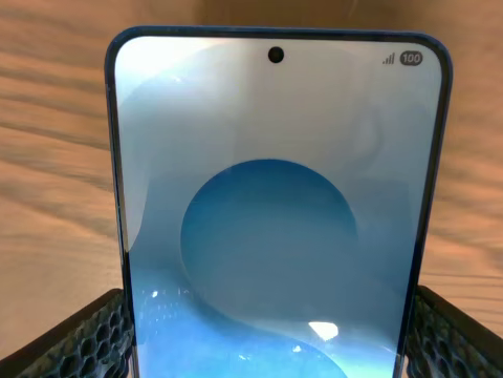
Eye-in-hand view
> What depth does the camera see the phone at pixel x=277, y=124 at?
7.5 centimetres
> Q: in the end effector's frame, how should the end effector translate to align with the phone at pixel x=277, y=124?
0.5 centimetres right; 5.2 centimetres up
